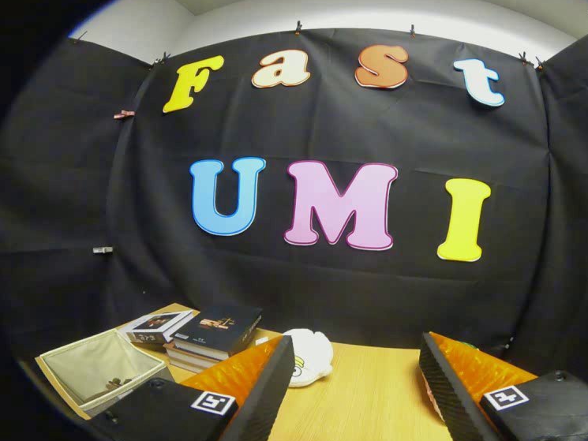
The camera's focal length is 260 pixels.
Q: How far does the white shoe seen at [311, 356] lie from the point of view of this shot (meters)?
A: ~0.552 m
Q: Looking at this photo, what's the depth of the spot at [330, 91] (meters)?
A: ~0.814 m
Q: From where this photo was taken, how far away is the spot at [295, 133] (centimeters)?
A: ~86.2 cm
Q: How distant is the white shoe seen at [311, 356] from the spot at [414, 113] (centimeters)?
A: ~91.3 cm
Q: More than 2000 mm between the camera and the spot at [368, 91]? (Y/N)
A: N
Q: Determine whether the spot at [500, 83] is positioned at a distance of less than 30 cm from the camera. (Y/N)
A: N
